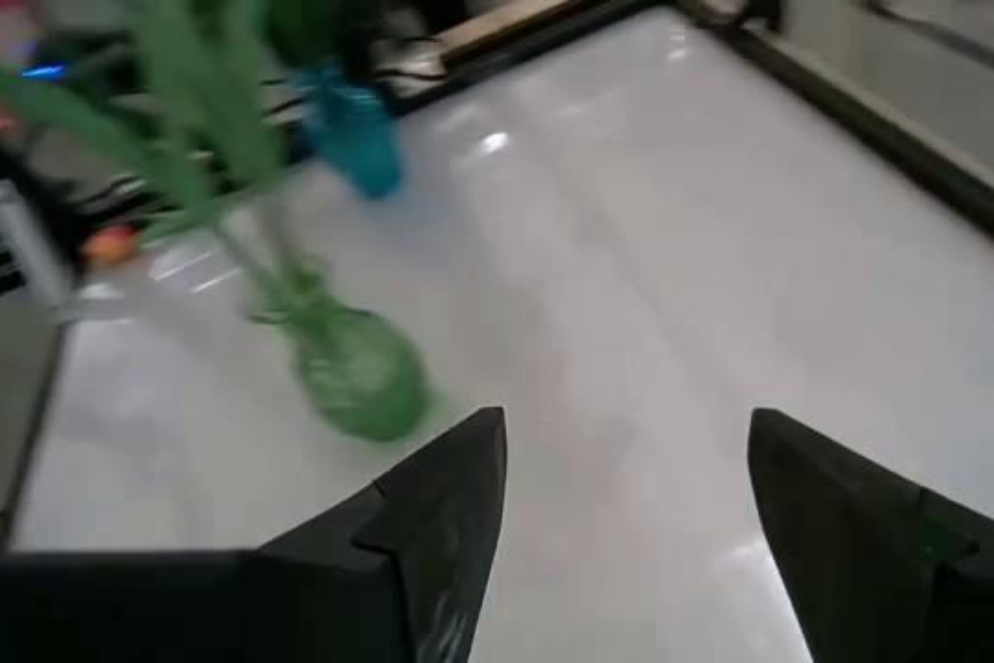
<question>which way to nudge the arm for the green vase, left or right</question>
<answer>left</answer>
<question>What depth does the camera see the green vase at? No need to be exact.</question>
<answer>~0.37 m</answer>
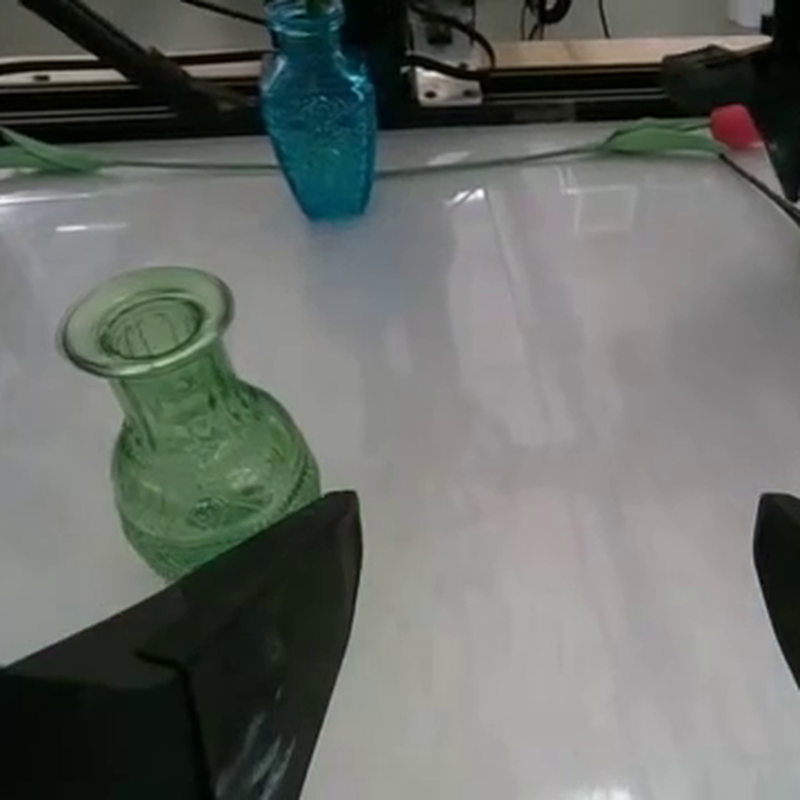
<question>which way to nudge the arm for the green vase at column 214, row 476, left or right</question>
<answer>left</answer>
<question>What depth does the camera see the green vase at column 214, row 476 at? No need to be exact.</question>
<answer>~0.24 m</answer>
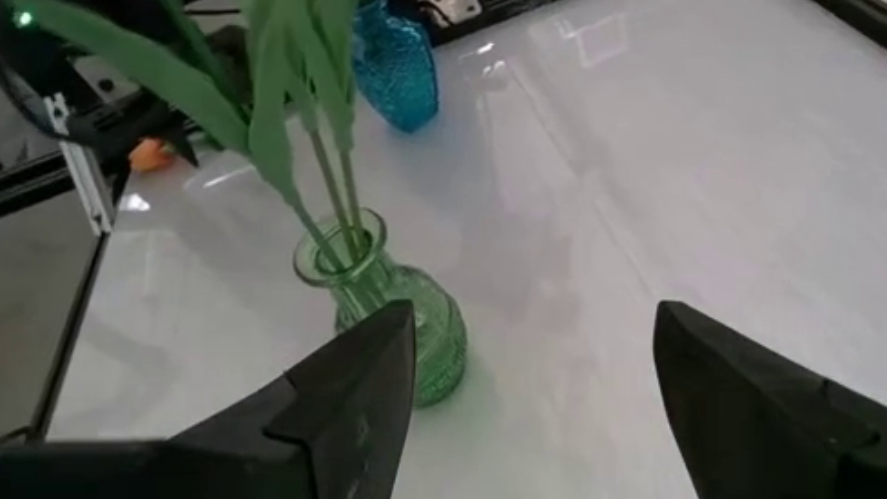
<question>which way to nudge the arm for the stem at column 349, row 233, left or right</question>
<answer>left</answer>
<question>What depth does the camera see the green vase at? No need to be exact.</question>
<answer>~0.31 m</answer>
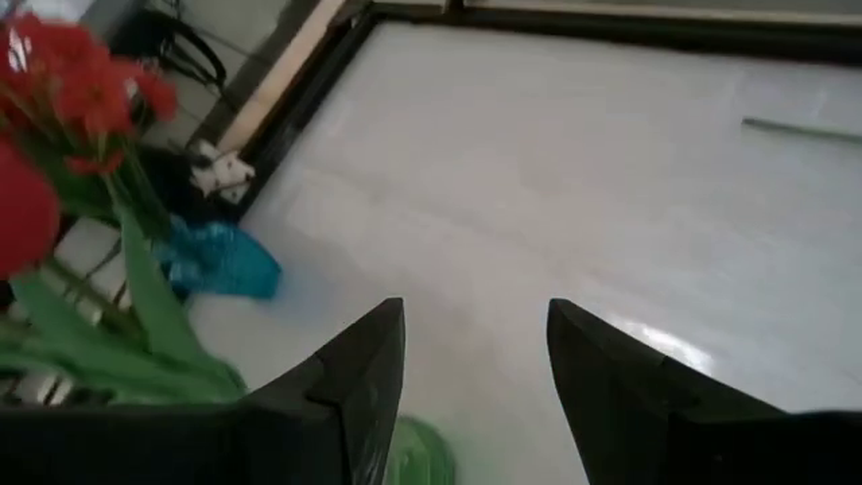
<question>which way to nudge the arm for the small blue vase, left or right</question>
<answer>left</answer>
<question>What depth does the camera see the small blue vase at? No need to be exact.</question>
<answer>~0.44 m</answer>
